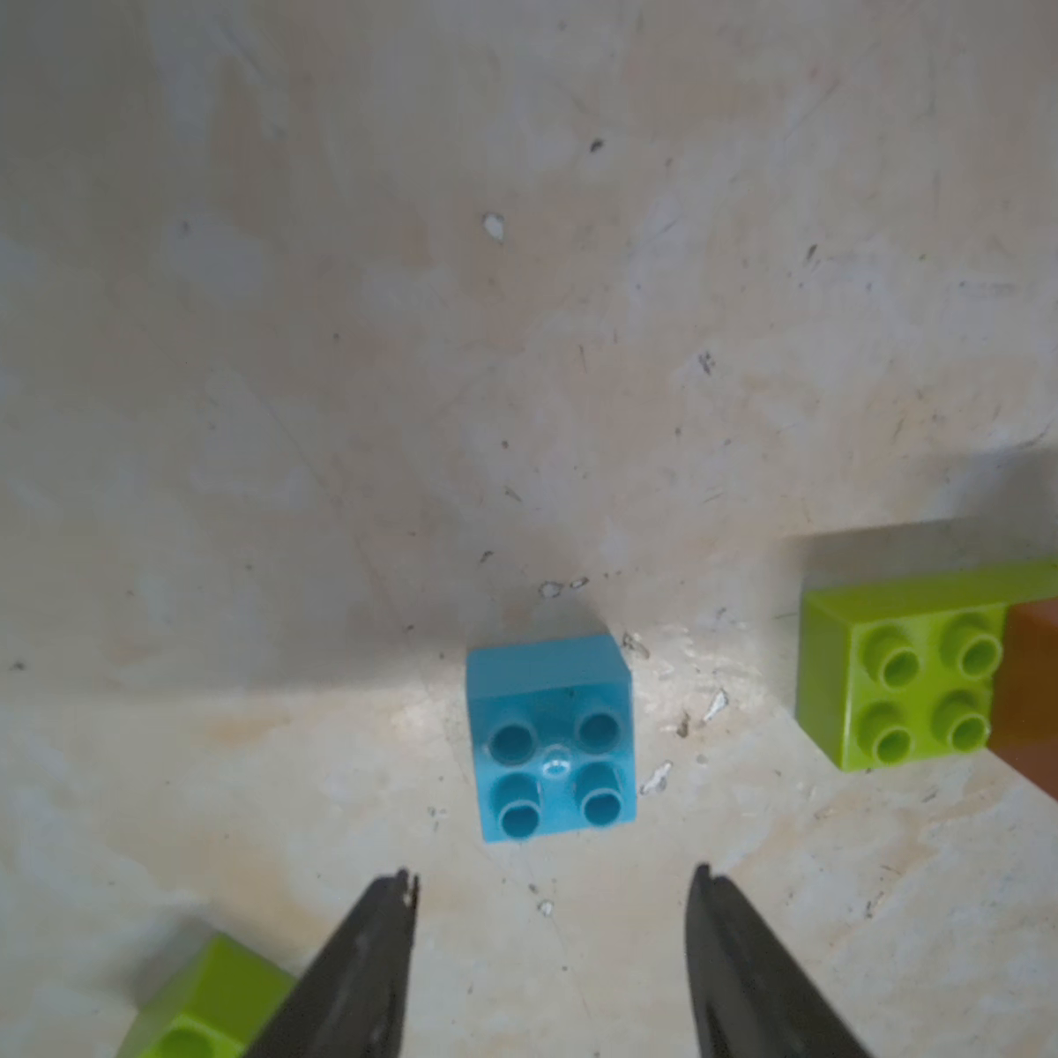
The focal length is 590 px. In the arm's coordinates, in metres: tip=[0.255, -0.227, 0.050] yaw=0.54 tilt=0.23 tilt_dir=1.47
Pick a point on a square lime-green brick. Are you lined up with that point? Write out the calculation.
Square lime-green brick: at (899, 651)
Going straight down, the gripper lands at: (522, 829)
Gap right in the picture ≈ 0.071 m
Gap up in the picture ≈ 0.027 m
Picture right, in the arm's axes = (cos(yaw), sin(yaw)) = (cos(0.54), sin(0.54)) = (0.858, 0.514)
Picture up, in the arm's axes = (-sin(yaw), cos(yaw)) = (-0.514, 0.858)
Move = gap right · picture right + gap up · picture up = 0.071 · (0.858, 0.514) + 0.027 · (-0.514, 0.858) = (0.047, 0.060) m
New position = tip + move = (0.255, -0.227) + (0.047, 0.060) = (0.302, -0.167) m
Length of the move = √(0.047² + 0.060²) = 0.076 m
Lined up (within 0.02 m)? 0.076 ≥ 0.02, so no
